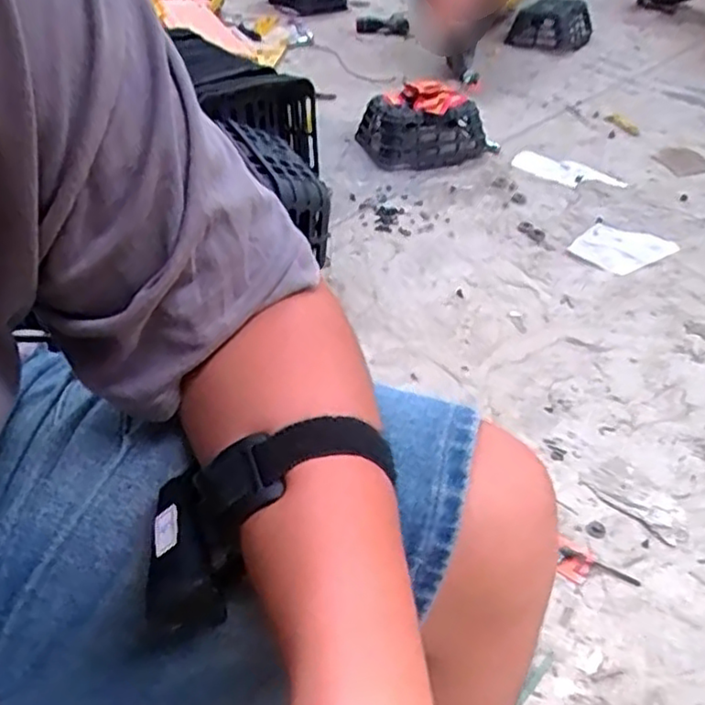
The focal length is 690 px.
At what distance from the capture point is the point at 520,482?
0.36 m

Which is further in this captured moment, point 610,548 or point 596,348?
point 596,348

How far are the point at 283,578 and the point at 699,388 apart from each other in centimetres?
113.1

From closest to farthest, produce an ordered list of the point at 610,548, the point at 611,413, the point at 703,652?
the point at 703,652
the point at 610,548
the point at 611,413

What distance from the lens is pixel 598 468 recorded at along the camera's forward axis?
1.04 m

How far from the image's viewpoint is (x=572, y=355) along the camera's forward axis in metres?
1.24

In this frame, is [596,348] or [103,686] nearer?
[103,686]

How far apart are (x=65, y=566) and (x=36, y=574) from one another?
1.5 centimetres

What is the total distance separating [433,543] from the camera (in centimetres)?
34.7

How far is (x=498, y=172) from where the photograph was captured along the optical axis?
1.69 metres

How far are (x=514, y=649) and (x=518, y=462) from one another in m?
0.12

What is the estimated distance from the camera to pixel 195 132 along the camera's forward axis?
0.29 m

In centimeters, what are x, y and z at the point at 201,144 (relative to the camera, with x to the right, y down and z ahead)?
(-6.4, -8.9, 29.2)

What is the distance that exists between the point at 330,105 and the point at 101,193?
181.2 centimetres

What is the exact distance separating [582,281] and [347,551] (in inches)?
47.77

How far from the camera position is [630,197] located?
5.346 feet

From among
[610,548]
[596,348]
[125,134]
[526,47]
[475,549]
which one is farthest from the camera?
[526,47]

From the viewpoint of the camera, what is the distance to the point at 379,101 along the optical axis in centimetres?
174.8

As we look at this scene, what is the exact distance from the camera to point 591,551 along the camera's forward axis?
93.9cm

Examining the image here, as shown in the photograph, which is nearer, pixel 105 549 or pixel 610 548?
pixel 105 549

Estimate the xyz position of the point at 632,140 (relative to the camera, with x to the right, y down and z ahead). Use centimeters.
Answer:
(70.8, -53.6, 173.5)

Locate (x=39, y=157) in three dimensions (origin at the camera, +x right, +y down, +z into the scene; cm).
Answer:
(-10.8, -6.7, 23.8)

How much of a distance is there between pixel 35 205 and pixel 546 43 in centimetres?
259.7
